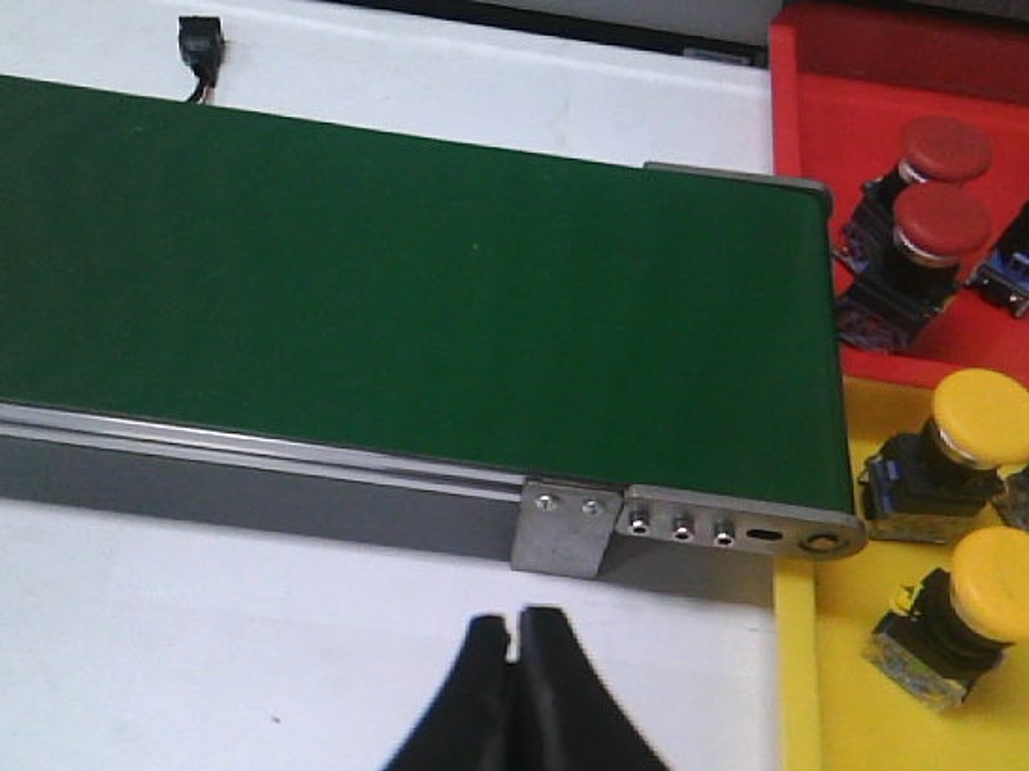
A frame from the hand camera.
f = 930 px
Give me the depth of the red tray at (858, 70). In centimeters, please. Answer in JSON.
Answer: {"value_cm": 52.7}
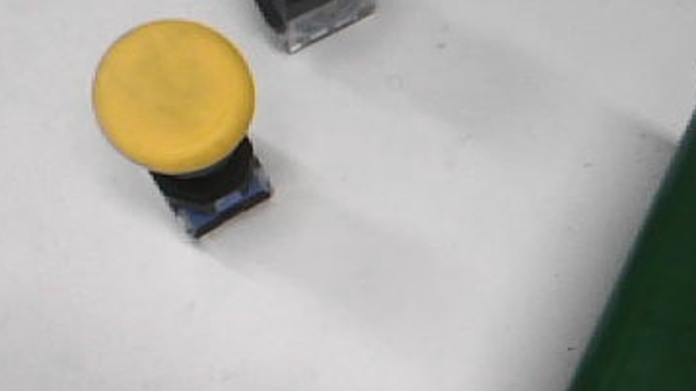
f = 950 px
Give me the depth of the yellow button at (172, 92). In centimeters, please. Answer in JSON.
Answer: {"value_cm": 23.0}
